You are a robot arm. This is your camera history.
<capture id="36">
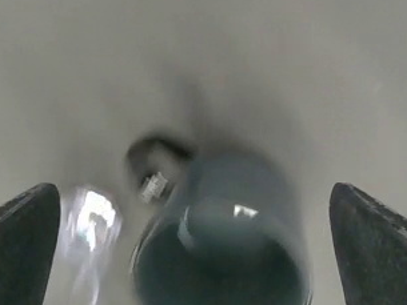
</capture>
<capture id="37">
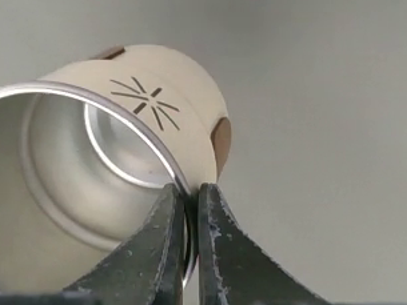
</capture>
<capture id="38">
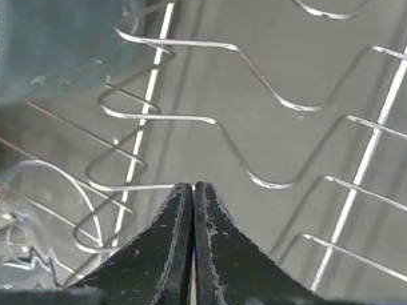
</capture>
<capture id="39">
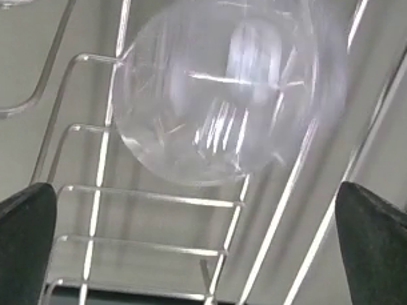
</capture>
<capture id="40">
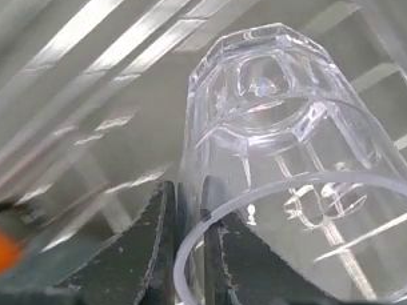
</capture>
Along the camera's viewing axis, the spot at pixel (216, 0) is 27 cm out.
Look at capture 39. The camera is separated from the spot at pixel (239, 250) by 28 cm.
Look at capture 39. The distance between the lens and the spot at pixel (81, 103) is 23 cm.
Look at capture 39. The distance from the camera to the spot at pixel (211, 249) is 28 cm.
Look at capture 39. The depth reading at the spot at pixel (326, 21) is 21 cm.
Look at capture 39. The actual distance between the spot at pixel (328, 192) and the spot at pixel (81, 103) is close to 13 cm.
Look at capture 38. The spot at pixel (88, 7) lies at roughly 21 cm from the camera.
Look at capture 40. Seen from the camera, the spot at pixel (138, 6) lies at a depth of 30 cm.
